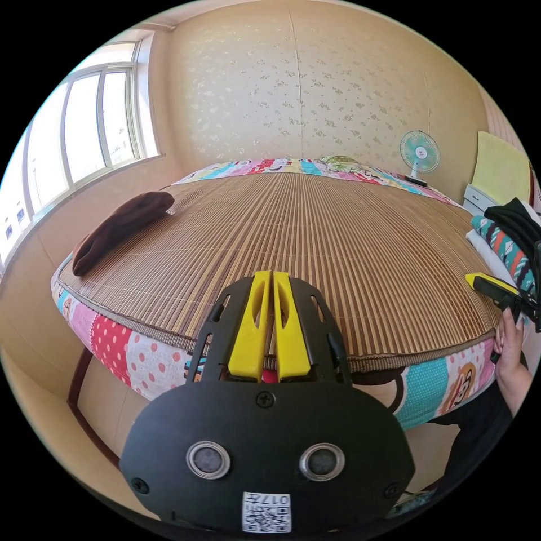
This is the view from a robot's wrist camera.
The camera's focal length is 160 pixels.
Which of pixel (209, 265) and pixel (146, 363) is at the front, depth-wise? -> It looks like pixel (146, 363) is nearer.
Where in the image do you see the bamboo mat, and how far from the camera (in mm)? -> (315, 236), 336 mm
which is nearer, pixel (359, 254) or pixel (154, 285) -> Looks like pixel (154, 285).
